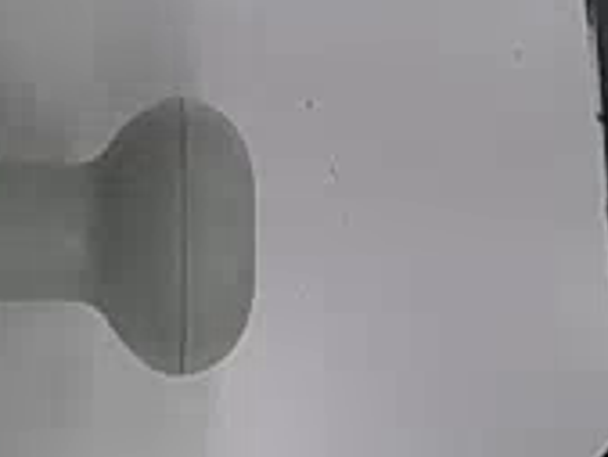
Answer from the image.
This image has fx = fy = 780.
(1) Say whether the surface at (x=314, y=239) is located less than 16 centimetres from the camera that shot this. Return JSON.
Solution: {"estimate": false}
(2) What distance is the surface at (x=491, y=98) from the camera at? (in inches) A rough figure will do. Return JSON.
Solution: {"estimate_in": 16}
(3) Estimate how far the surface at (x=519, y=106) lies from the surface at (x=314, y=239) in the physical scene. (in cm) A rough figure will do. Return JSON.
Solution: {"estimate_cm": 16}
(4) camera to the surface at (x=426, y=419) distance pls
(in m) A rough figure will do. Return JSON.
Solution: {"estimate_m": 0.37}
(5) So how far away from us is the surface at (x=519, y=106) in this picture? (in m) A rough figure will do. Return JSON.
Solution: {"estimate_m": 0.42}
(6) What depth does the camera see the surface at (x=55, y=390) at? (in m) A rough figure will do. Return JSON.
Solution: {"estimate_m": 0.25}
